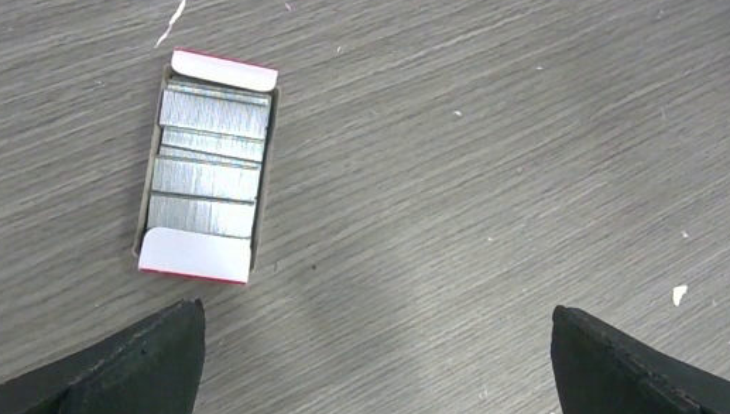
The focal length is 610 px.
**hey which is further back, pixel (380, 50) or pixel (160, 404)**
Pixel (380, 50) lies farther out.

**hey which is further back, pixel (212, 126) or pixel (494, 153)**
Pixel (494, 153) lies farther out.

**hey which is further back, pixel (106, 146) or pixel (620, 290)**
Pixel (620, 290) lies farther out.

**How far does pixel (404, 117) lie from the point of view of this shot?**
I'd estimate 24.5 cm.

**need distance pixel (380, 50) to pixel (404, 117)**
Just about 2.8 cm.

